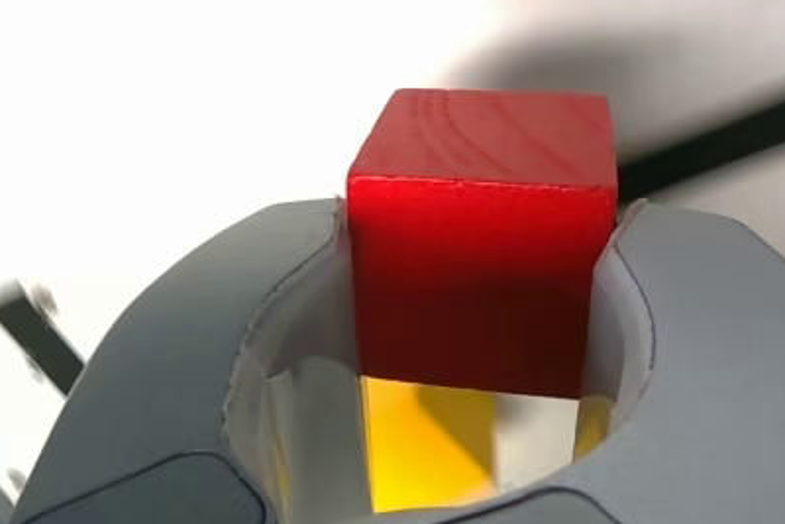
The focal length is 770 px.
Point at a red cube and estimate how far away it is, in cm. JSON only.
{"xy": [479, 189], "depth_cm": 10.4}
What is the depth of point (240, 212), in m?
0.24
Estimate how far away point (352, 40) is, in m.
0.20
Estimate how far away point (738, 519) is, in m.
0.06
